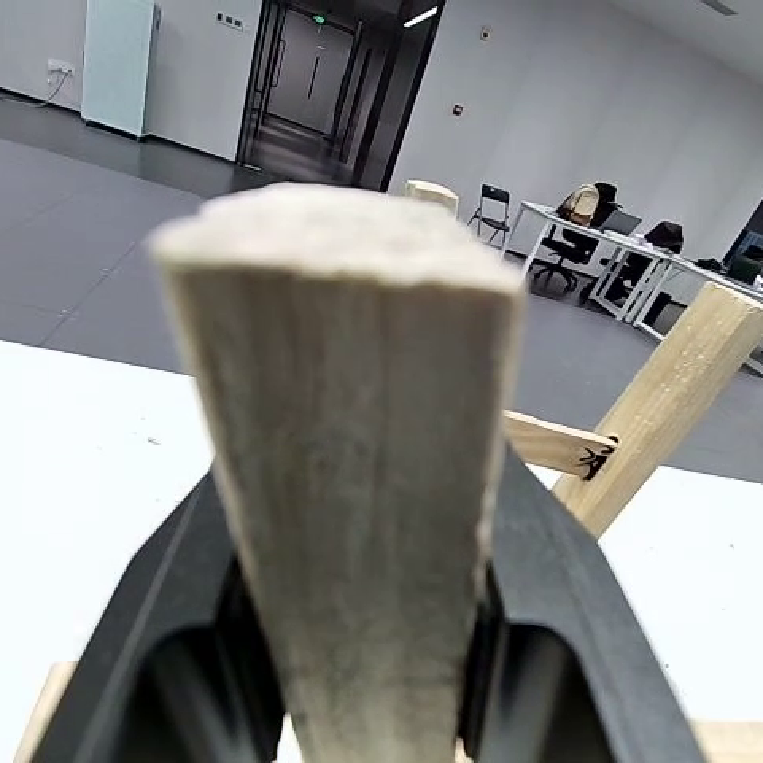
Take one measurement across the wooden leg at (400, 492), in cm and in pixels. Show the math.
Physical size: about 6.8 cm
Edges: (315, 186), (459, 704)
Size in pixels = sqrt((459 - 315)^2 + (704 - 186)^2) = 538 px
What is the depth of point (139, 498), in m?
0.306
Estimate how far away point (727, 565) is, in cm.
46.9
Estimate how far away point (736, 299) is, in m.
0.222
